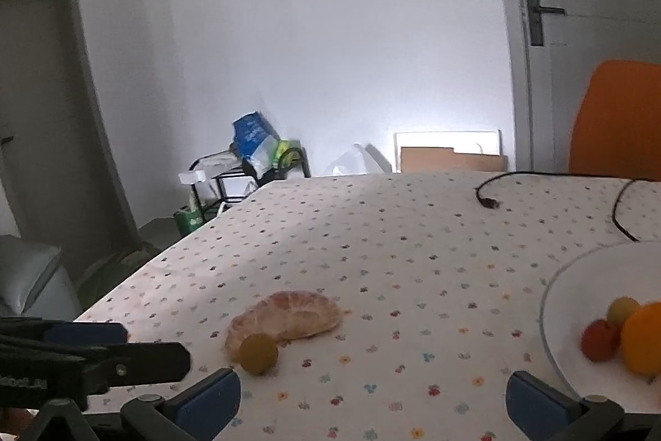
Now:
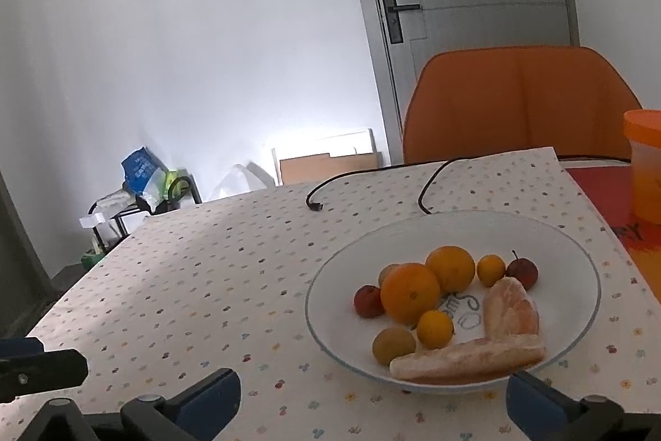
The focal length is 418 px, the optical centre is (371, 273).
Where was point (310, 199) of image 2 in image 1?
[481, 193]
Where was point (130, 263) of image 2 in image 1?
[250, 230]
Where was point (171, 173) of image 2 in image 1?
[283, 142]
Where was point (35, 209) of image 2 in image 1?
[132, 158]
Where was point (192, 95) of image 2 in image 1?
[315, 66]
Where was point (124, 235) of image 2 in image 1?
[225, 197]
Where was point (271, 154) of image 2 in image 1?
[393, 140]
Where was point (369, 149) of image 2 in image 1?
[496, 150]
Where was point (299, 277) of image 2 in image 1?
[490, 288]
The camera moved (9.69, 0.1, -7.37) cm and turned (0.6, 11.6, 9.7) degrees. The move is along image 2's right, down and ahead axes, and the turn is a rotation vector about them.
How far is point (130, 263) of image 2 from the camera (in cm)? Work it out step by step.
Same point in image 1: (250, 230)
Lens distortion: too large to triangulate
Depth by eye ≈ 52.1 cm
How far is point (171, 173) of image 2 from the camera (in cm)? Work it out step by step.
Same point in image 1: (283, 142)
Lens distortion: too large to triangulate
Depth by eye ≈ 185.8 cm
